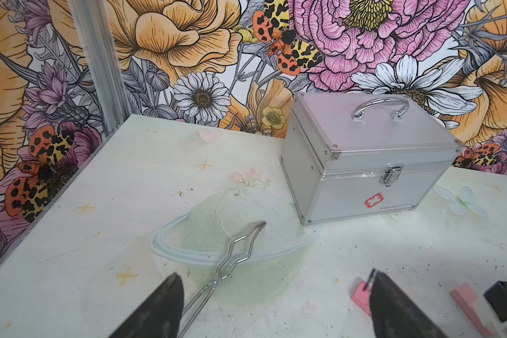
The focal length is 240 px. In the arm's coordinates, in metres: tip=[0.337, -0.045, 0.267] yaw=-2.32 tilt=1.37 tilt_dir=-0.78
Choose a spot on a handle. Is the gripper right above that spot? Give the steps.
Handle: pixel (381, 101)
Spot straight below the gripper: below the picture
Gap right in the picture ~ 0.185 m
Gap up in the picture ~ 0.314 m
Picture right, in the arm's axes = (cos(yaw), sin(yaw)) = (cos(-2.32), sin(-2.32)) = (-0.681, -0.732)
Picture up, in the arm's axes = (-sin(yaw), cos(yaw)) = (0.732, -0.681)
Move = gap right * picture right + gap up * picture up = 0.185 * (-0.681, -0.732) + 0.314 * (0.732, -0.681) = (0.104, -0.349) m
Target = tip + move = (0.337, -0.045) + (0.104, -0.349) = (0.441, -0.394) m
Length of the move = sqrt(0.104**2 + (-0.349)**2) = 0.364 m
Lined up (within 0.02 m)? 0.364 >= 0.02, so no
